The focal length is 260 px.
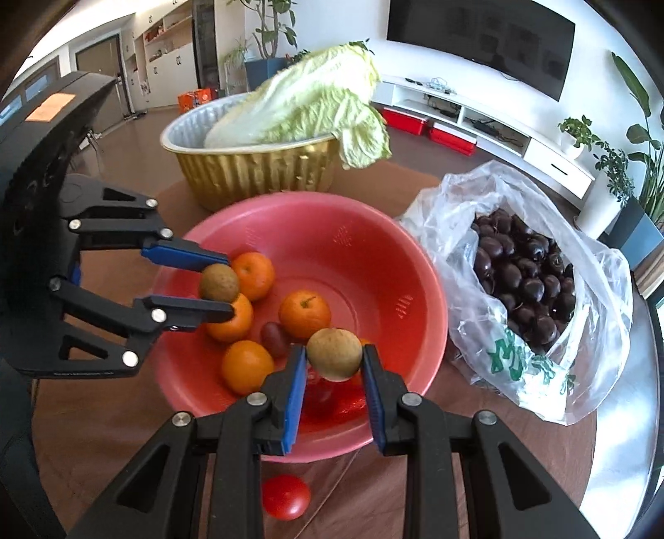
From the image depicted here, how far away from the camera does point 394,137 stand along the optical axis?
1522mm

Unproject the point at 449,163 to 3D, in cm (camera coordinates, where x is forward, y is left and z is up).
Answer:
(135.5, -74.1, 78.6)

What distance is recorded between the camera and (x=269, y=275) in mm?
193

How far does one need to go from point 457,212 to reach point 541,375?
5.65 inches

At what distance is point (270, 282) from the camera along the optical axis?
0.637 ft

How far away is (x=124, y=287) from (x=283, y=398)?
0.246 meters

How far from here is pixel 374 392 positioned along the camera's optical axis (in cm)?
8.5

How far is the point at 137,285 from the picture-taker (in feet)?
0.685

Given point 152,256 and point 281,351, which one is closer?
point 152,256

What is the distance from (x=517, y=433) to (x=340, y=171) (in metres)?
0.374

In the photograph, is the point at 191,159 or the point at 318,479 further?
the point at 191,159

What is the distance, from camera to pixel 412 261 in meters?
0.169

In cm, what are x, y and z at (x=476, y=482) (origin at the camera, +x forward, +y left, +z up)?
(4.8, -4.1, -5.6)

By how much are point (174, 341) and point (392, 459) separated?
162mm

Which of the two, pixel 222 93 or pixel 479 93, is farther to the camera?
pixel 222 93

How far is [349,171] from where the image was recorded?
1.117 feet

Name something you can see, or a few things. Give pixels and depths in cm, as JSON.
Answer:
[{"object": "dark red grape-like fruit", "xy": [274, 339], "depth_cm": 17.3}, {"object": "red tomato", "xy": [286, 496], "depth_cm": 10.6}]

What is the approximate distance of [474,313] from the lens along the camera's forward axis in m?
0.139
